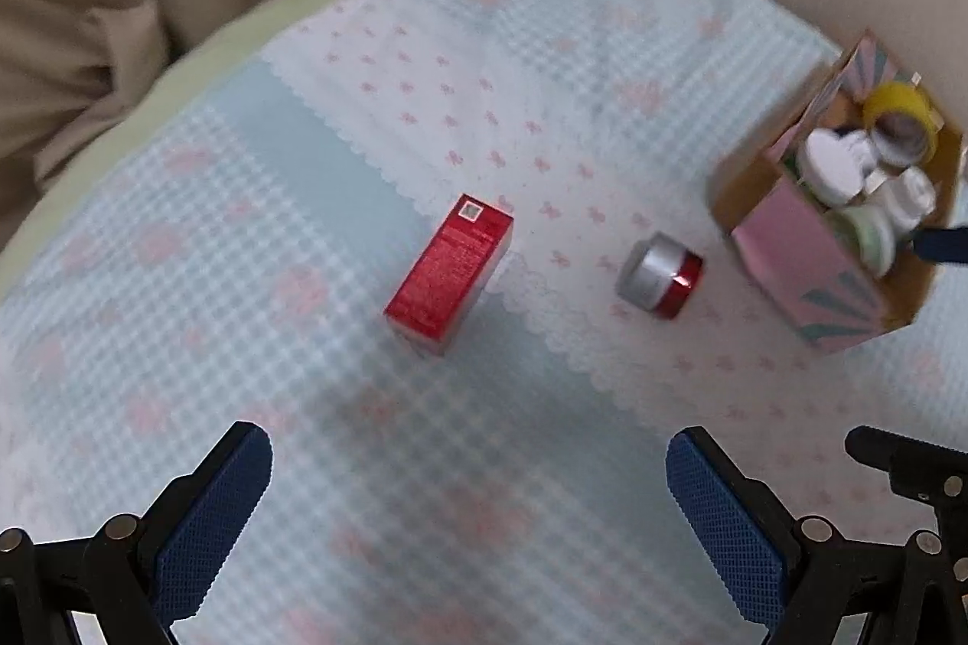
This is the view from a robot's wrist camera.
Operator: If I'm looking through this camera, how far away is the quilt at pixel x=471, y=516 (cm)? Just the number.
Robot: 29.2
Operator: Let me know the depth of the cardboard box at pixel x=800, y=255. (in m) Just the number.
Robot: 0.287
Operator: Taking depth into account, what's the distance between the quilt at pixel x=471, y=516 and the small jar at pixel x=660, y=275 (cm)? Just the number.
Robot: 20.5
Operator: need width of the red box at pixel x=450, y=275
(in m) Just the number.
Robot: 0.047
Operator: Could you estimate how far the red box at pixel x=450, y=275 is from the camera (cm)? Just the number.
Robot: 30.9
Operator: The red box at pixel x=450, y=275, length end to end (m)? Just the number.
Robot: 0.107
